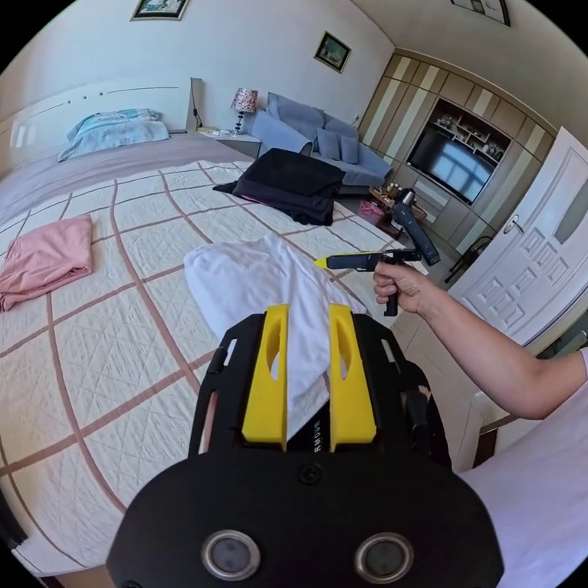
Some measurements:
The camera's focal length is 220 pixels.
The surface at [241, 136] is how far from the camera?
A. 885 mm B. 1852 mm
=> B
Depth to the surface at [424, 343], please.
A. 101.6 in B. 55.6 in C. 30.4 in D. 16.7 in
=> B
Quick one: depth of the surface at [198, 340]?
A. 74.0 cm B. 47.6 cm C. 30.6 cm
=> C
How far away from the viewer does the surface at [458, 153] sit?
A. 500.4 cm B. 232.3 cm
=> B
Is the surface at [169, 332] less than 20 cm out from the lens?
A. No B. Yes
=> A
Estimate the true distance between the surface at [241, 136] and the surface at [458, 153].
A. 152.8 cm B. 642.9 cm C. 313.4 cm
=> C
